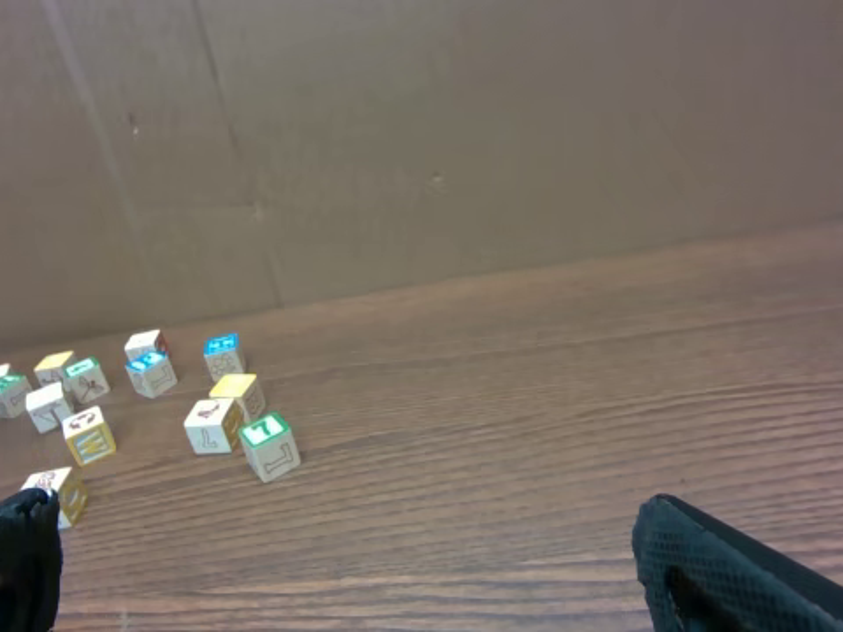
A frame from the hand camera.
[request] Would lifting the teal-sided cube at <266, 436> straight up in the picture leave it on the right side of the image? Answer in JSON.
[reply] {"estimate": "no"}
[request] Suppose the image is mirrored across its vertical midline. Is the pale wooden cube at <215, 418> then right or left of centre? Answer in JSON.
[reply] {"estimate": "right"}
[request] Pushing the teal-sided cube at <266, 436> leftward: does that bring it nearer the image centre? Answer in JSON.
[reply] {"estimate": "no"}
[request] Camera's-eye view: which sideways move, left or right, would risk hitting the pale wooden cube at <215, 418>? Answer in JSON.
[reply] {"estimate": "left"}
